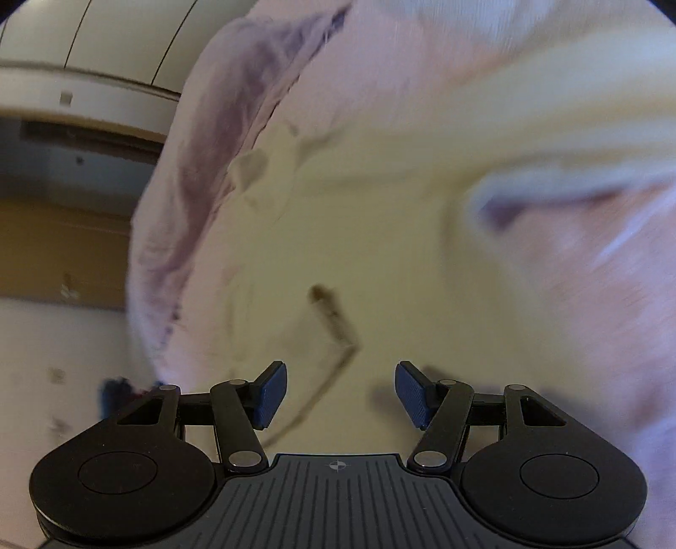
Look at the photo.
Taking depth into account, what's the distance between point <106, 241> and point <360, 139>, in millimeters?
approx 2241 millimeters
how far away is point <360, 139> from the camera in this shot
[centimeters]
Roughly 23.7 centimeters from the viewpoint.
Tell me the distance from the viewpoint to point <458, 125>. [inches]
Estimated at 6.7 inches.
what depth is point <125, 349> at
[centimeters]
163.4 centimeters, roughly.
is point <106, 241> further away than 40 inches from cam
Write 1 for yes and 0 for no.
1
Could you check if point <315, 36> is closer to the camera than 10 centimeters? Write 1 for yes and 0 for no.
0
